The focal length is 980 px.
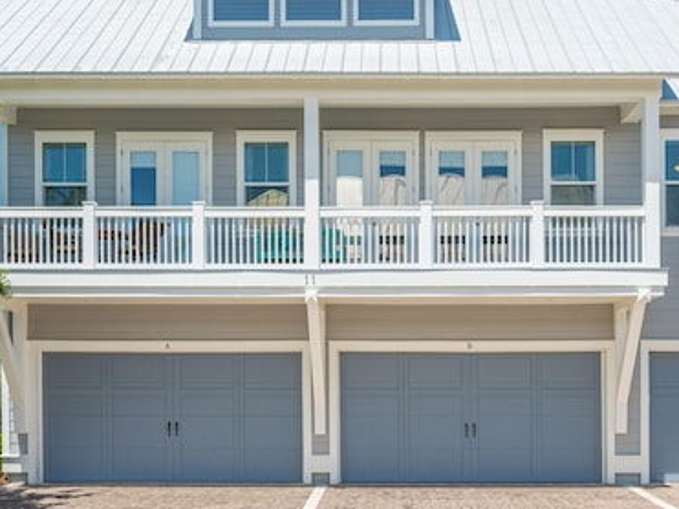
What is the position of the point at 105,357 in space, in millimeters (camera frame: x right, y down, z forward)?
(-3756, 1651, 15868)

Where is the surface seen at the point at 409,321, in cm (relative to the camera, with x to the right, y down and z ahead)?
(111, 106, 1558)

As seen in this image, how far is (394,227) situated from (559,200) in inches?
119

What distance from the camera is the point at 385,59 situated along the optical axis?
14762mm

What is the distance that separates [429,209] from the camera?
14068 mm

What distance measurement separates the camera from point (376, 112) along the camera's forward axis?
15.8 metres

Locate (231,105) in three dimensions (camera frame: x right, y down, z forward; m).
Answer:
(-1.66, -2.30, 15.02)

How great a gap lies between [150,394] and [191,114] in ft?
15.0

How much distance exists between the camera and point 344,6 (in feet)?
53.8

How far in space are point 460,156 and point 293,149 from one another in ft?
8.93

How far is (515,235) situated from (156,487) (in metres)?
6.72

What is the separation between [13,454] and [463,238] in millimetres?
7873

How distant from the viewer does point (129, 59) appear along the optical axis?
48.5ft

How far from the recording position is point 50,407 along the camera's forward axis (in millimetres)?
15910

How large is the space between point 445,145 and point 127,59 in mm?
5200

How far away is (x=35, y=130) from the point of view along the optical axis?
1596 centimetres

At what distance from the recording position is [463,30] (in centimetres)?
1603

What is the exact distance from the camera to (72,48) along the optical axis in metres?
15.2
